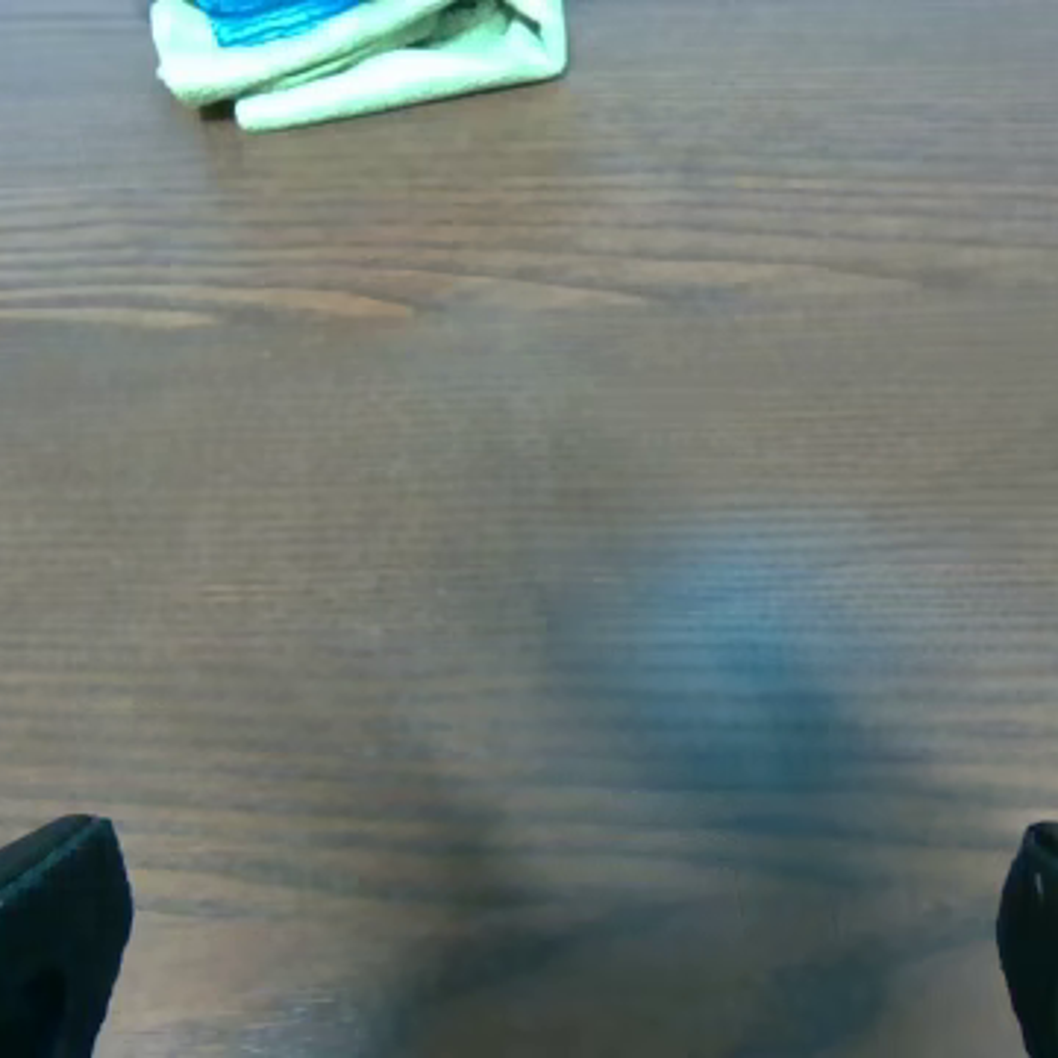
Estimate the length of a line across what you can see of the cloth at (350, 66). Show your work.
Actual size ~ 15.1 cm
Endpoints: (160, 66), (565, 66)
Size in the image = 565 - 160 = 405 px
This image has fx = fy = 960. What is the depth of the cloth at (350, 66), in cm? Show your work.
Distance = focal length * actual size / size in the image = 960 * 15.1 / 405 = 35.8 cm
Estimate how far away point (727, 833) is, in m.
0.20
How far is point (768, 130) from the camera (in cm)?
35.6
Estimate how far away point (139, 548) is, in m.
0.25
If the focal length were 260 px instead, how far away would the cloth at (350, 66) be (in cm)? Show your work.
Distance = focal length * actual size / size in the image = 260 * 15.1 / 405 = 9.7 cm
